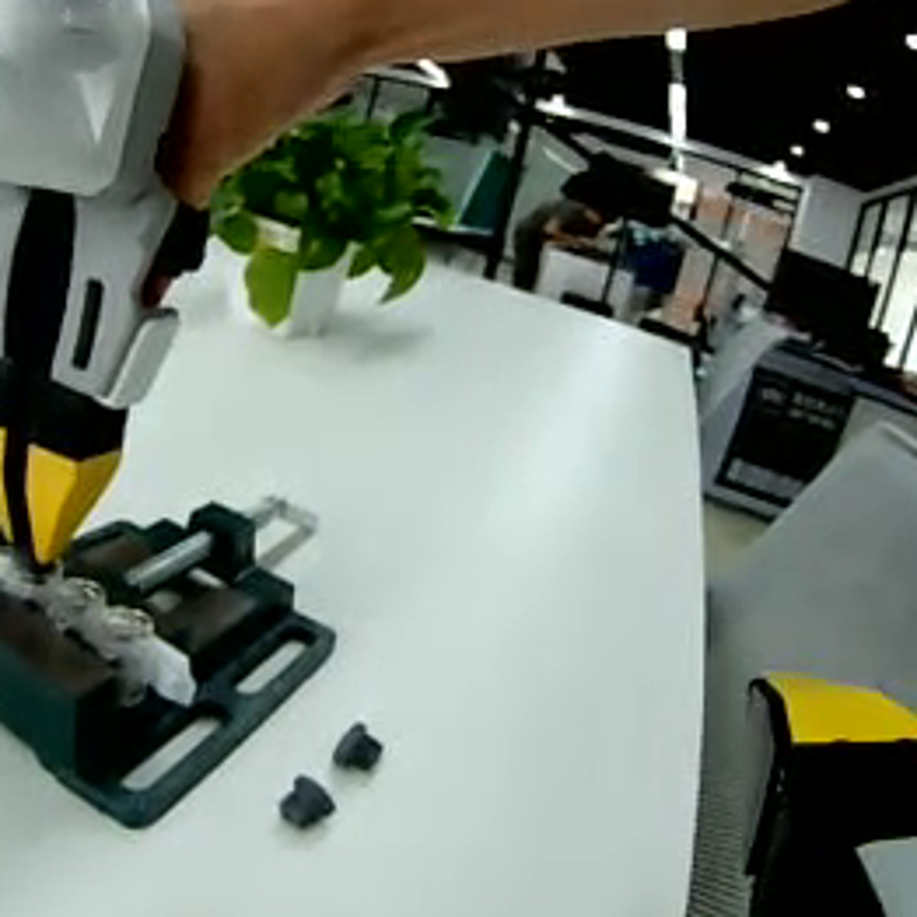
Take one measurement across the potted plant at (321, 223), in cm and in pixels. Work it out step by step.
Physical span: about 24.3 cm
Edge pixels: (245, 260), (431, 171)
Apparent span = sqrt((431 - 245)^2 + (260 - 171)^2) = 206 px
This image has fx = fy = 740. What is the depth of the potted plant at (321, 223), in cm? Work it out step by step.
Distance = focal length * physical span / apparent span = 740 * 24.3 / 206 = 87.3 cm
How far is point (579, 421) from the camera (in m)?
0.835
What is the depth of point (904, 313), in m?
4.371
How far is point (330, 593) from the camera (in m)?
0.382
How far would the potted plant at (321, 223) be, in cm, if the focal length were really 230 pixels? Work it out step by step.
Distance = focal length * physical span / apparent span = 230 * 24.3 / 206 = 27.1 cm
